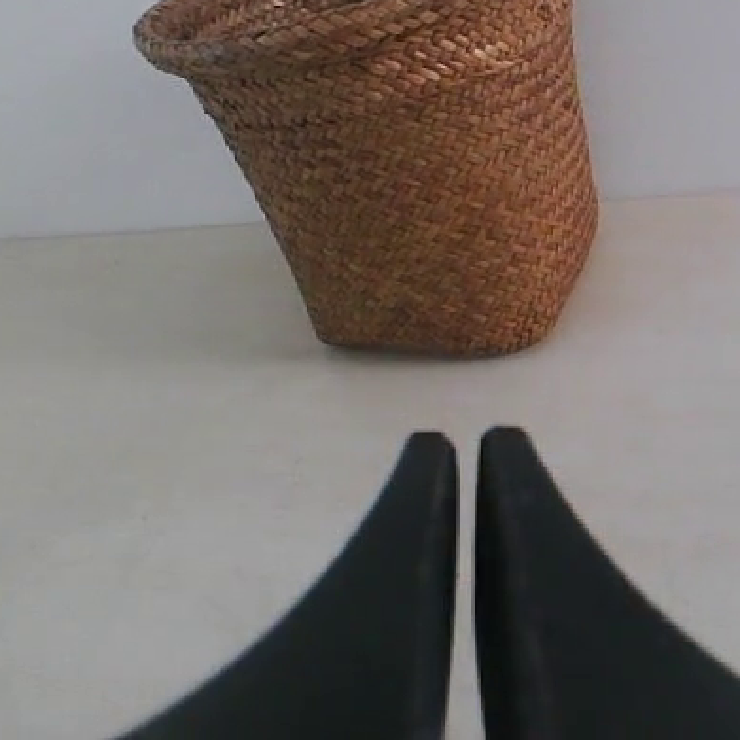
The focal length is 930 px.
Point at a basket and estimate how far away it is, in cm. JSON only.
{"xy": [394, 118], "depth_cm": 46.6}
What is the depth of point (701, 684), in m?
0.066
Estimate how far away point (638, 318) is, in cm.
56.2
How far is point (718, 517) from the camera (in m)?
0.413
